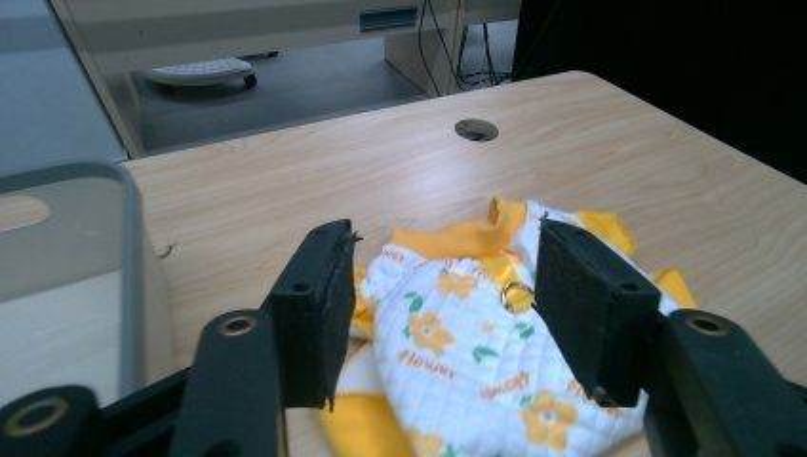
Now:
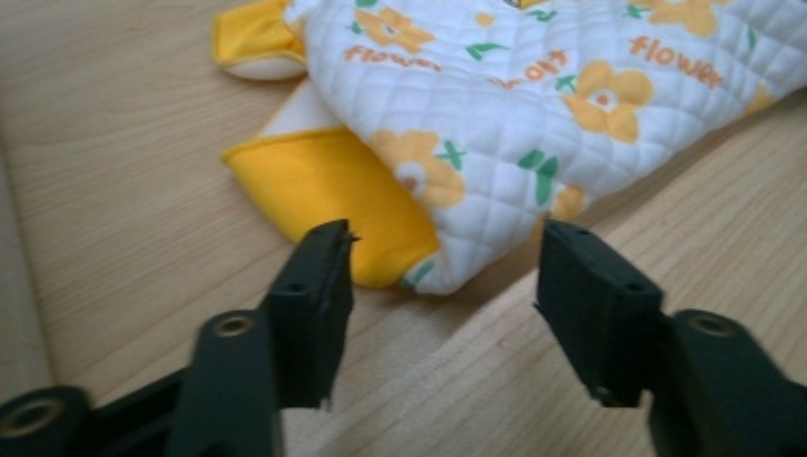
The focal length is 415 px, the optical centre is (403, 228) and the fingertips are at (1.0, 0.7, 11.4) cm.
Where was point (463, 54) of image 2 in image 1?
[469, 357]
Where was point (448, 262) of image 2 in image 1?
out of view
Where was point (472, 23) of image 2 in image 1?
[479, 328]
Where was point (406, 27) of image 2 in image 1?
[437, 328]
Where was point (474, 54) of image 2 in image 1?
[476, 357]
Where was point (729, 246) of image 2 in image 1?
out of view
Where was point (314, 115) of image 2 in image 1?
[371, 380]
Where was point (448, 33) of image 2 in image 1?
[463, 334]
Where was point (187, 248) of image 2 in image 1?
out of view
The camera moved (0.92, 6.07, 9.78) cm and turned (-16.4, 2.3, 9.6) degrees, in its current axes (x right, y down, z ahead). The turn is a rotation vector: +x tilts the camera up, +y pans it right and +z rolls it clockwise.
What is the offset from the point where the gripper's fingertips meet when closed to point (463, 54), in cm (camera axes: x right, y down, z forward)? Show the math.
Same point in image 1: (469, 357)
Lens distortion: small
With the camera's turn undone = (469, 357) rotated by (16.4, -2.3, -9.6) degrees = (460, 224)
Shift in y = 224 − 54 = 170 px
Pixels from centre = 224 − 228 = -4 px
Depth = (focal length × move down − pixels from centre × move ahead) ÷ shift = (415 × 6.07 − (-4) × 9.78) ÷ 170 = (2519.05 − (-39.12)) ÷ 170 = 2558.17 ÷ 170 = 15.0 cm
Right of the camera = (x − centre x) × depth ÷ focal length = (463 − 403) × 15.0 ÷ 415 = 2.2 cm
Down from the camera = (y − centre y) × depth ÷ focal length = (54 − 228) × 15.0 ÷ 415 = -6.3 cm
Offset = (right, down, depth) − fingertips = (2.2, -6.3, 15.0) − (1.0, 0.7, 11.4) = (1.2, -7.0, 3.6) cm
Between the fingers? no
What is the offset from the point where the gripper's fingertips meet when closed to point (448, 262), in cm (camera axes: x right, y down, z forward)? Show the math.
Same point in image 1: out of view, so can't triangulate
Depth by eye ≈ 11.0 cm
Right of the camera = (x − centre x) × depth ÷ focal length = (448 − 403) × 11.0 ÷ 415 = 1.2 cm
Down from the camera = (y − centre y) × depth ÷ focal length = (262 − 228) × 11.0 ÷ 415 = 0.9 cm
Offset = (right, down, depth) − fingertips = (1.2, 0.9, 11.0) − (1.0, 0.7, 11.4) = (0.2, 0.2, -0.4) cm
Between the fingers? yes
